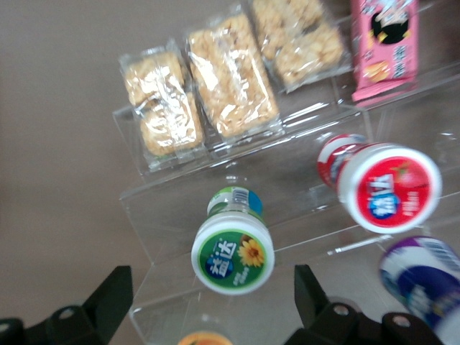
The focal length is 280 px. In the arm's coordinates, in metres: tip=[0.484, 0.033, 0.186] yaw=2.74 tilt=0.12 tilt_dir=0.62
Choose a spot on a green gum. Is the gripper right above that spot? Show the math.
Green gum: at (231, 254)
Where the gripper would land: (220, 246)
Gap right in the image ≈ 0.007 m
Gap up in the image ≈ -0.006 m
Image right, in the arm's axes = (cos(yaw), sin(yaw)) = (cos(2.74), sin(2.74)) = (-0.920, 0.391)
Image up, in the arm's axes = (-sin(yaw), cos(yaw)) = (-0.391, -0.920)
Move = gap right × image right + gap up × image up = 0.007 × (-0.920, 0.391) + (-0.006) × (-0.391, -0.920) = (-0.004, 0.008) m
Target = tip + move = (0.484, 0.033) + (-0.004, 0.008) = (0.480, 0.041) m
Length of the move = √((-0.004)² + 0.008²) = 0.009 m
Lined up (within 0.02 m)? 0.009 < 0.02, so yes
